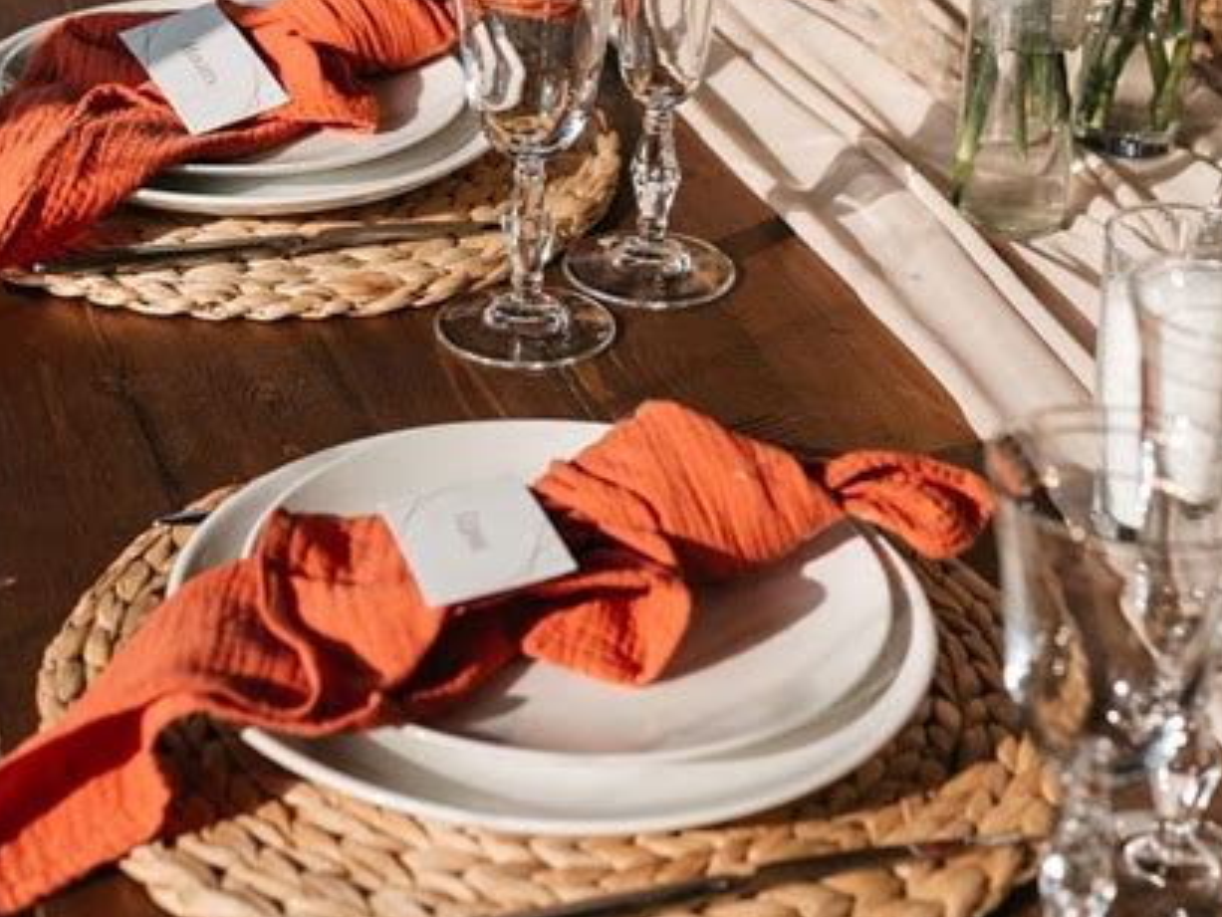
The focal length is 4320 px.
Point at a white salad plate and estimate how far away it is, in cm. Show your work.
Position in the image: (578, 781)
Opposite edges: (171, 583), (882, 745)
Size in pixels = sqrt((882 - 171)^2 + (745 - 583)^2) = 729 px
Real size: about 25.9 cm
Distance from the camera = focal length * real size / size in pixels = 4320 * 25.9 / 729 = 153.5 cm
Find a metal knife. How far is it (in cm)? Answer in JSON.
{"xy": [679, 897], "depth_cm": 149.9}
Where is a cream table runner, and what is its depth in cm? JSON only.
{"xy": [808, 100], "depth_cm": 222.5}
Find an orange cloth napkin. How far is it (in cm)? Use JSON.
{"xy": [419, 655], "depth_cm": 154.7}
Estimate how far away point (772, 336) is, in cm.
194.7
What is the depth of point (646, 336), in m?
1.938
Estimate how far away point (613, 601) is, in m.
1.604
